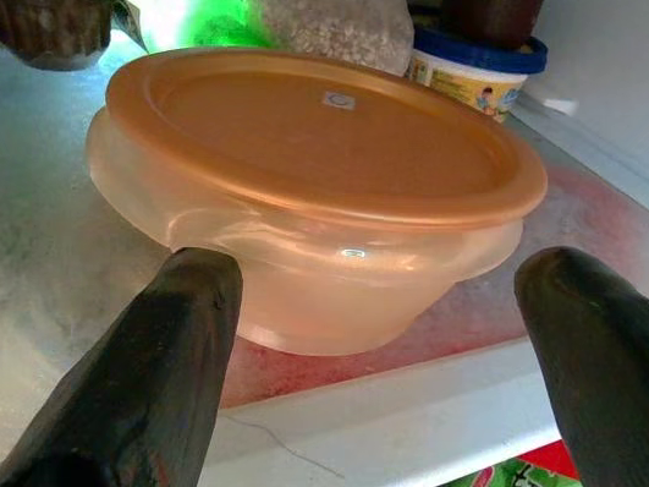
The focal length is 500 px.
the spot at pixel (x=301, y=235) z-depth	11.3 centimetres
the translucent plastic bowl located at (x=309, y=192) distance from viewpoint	11.2 centimetres
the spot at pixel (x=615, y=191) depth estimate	32.3 centimetres
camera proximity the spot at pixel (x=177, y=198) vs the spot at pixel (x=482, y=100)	the spot at pixel (x=177, y=198)
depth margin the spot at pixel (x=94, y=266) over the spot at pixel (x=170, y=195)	5.7 centimetres
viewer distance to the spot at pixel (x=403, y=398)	14.4 centimetres
